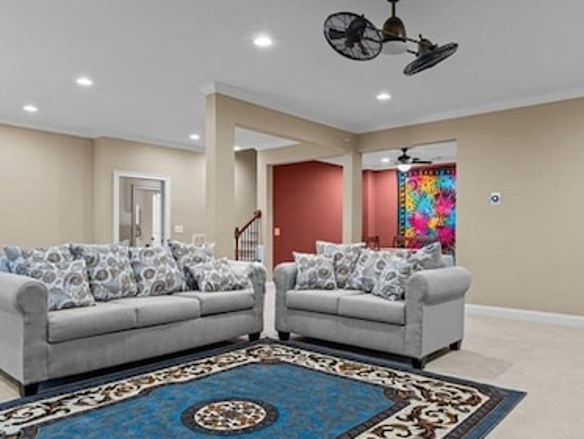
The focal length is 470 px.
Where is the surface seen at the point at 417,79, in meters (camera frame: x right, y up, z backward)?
(1.34, 1.50, -5.08)

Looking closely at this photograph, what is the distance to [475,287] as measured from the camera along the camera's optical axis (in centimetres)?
615

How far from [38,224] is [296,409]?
6079 mm

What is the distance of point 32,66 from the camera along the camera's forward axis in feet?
15.4

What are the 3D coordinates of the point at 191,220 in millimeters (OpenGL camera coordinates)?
(-1961, -21, -9136)

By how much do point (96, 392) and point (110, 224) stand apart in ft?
17.8

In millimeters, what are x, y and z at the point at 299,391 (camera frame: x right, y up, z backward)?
(48, -1100, -2989)

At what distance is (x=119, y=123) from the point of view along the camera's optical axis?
723cm

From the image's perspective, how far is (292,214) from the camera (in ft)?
32.7

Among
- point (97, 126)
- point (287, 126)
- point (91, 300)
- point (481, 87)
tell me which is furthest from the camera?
point (97, 126)

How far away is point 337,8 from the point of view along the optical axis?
3462 mm

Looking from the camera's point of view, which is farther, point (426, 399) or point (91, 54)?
point (91, 54)

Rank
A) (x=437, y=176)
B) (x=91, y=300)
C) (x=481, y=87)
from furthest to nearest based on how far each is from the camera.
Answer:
(x=437, y=176)
(x=481, y=87)
(x=91, y=300)

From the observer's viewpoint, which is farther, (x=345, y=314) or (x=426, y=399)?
(x=345, y=314)

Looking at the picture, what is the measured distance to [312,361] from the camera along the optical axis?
367 centimetres

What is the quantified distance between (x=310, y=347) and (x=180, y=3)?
293 centimetres

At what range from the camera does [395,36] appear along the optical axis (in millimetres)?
3261

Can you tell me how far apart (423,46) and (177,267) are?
2.73 metres

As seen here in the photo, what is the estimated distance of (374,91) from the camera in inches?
218

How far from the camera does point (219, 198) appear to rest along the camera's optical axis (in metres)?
5.17

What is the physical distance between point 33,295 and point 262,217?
6461mm

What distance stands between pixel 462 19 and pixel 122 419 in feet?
11.8
